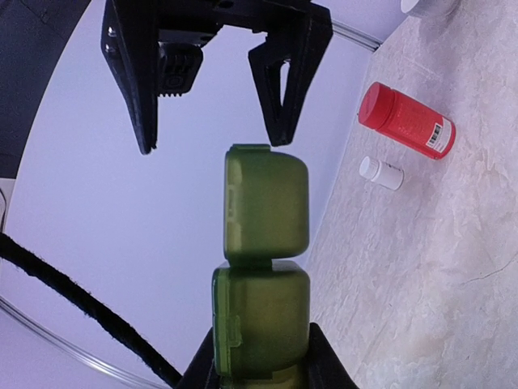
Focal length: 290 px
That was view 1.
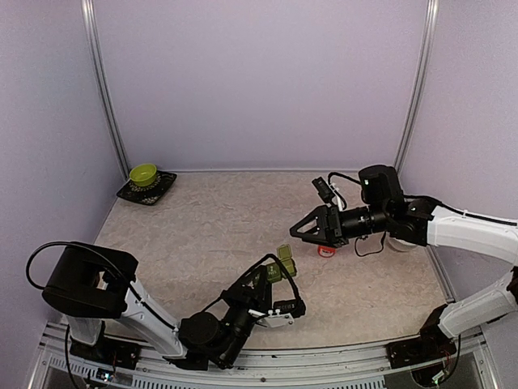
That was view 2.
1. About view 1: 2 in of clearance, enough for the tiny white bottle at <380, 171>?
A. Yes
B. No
A
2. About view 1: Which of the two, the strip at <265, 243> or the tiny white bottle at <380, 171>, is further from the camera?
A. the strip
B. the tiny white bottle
B
